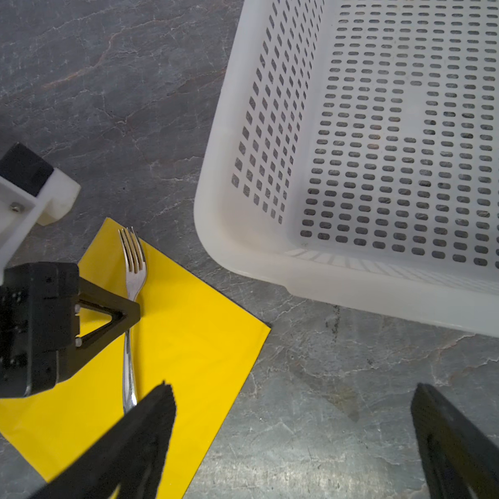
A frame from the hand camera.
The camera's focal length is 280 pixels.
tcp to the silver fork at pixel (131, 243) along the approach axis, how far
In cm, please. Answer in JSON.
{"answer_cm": 18.4}
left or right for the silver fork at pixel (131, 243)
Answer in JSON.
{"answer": "left"}
